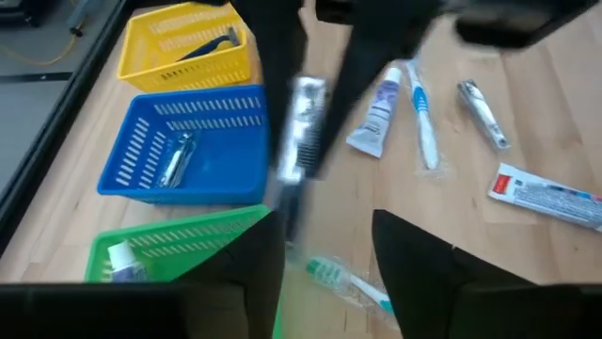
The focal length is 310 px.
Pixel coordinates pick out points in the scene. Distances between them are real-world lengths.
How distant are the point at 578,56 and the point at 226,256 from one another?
411 mm

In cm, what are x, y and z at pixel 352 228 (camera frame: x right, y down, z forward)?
(4.3, 5.0, 27.1)

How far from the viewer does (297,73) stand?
0.415 feet

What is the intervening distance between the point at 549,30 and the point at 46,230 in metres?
0.447

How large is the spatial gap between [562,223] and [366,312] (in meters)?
0.174

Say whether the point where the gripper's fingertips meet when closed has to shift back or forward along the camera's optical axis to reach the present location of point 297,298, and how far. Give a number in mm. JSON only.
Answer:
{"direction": "forward", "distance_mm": 142}

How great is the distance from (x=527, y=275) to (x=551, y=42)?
0.257 meters

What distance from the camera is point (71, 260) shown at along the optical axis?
1.004ft

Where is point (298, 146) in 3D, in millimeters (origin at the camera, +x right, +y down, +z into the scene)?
(-2, -11, 125)

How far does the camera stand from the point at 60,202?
13.50 inches

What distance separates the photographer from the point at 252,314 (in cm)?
6.6

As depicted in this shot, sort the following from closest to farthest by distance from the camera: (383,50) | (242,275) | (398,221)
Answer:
(242,275) → (398,221) → (383,50)

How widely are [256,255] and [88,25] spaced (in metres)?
2.694

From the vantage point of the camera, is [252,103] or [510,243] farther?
[252,103]

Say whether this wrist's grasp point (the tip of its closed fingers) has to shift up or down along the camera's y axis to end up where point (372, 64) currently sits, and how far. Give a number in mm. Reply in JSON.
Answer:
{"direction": "up", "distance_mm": 60}

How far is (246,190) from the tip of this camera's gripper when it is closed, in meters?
0.144

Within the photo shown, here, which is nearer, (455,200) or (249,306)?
(249,306)

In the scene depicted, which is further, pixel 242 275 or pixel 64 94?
pixel 64 94

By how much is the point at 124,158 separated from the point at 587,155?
423 mm

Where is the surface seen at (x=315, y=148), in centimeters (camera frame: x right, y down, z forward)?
(0.5, -1.0, 12.6)

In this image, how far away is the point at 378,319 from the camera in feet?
0.769

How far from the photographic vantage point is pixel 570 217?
23.4 cm

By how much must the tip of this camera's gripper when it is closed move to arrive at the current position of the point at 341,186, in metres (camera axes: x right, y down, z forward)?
(0.026, -0.005, 0.181)

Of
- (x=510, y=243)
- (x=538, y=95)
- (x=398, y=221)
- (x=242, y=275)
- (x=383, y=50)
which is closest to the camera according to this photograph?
(x=242, y=275)

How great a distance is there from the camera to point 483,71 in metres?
0.324

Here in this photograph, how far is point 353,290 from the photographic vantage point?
0.247 meters

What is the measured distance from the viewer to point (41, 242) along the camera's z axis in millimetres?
322
